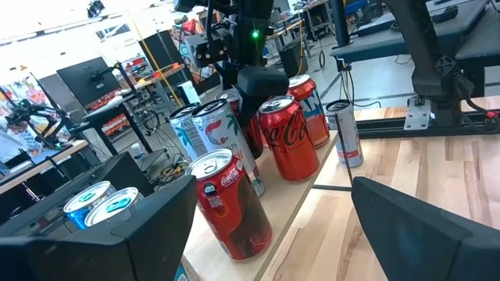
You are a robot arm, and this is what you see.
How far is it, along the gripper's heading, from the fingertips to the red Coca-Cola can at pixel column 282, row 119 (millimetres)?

approximately 241 mm

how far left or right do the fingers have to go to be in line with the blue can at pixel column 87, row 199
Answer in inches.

left 7.6 in

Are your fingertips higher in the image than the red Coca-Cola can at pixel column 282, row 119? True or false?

false

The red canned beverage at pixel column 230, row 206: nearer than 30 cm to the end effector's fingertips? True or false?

true

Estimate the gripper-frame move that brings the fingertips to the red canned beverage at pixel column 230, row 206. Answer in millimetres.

left 33 mm, down 93 mm and forward 123 mm

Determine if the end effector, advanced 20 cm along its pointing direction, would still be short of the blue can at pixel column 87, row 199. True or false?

false

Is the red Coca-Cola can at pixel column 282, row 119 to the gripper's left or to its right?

right

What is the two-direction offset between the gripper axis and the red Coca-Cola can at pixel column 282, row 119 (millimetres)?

right 30 mm and down 33 mm

